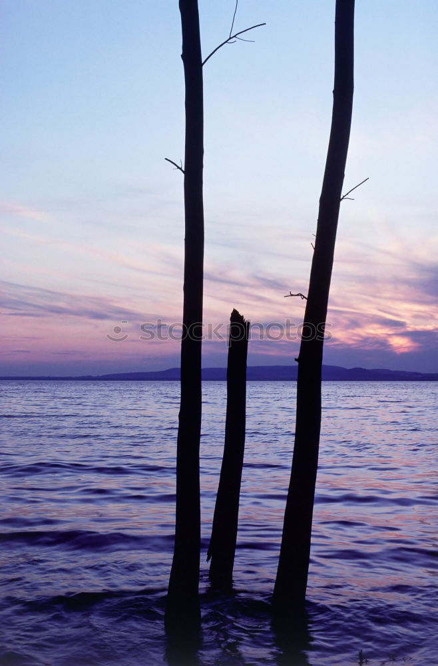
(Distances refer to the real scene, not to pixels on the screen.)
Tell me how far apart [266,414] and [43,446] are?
87.5 ft

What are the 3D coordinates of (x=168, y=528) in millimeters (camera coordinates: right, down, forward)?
(-1010, 3877, 11859)

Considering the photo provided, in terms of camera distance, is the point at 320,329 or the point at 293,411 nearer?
the point at 320,329

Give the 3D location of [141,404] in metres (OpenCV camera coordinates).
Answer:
(-8.76, 8.08, 67.50)

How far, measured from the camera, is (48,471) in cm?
1927

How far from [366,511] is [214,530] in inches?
297

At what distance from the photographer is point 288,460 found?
909 inches

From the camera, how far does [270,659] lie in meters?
5.95

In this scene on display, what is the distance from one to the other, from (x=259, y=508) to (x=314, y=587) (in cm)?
566

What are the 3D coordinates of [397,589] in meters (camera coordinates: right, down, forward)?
(2.46, 3.53, 8.24)

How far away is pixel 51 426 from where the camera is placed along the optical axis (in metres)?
37.8

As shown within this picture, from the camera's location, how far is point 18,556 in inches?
381

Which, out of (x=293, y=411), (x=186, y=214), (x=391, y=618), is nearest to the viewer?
(x=186, y=214)

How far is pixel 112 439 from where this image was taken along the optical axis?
3047 centimetres

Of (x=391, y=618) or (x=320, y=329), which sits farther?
(x=391, y=618)

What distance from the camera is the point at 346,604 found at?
7598 mm

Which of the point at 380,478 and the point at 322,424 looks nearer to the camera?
the point at 380,478

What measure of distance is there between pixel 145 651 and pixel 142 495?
954cm

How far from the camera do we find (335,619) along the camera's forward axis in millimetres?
7055

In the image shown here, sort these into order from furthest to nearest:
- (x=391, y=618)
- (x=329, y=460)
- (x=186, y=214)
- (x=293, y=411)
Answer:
(x=293, y=411)
(x=329, y=460)
(x=391, y=618)
(x=186, y=214)

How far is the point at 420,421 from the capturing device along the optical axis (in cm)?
4262

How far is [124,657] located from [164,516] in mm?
7102

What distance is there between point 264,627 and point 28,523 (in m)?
6.89
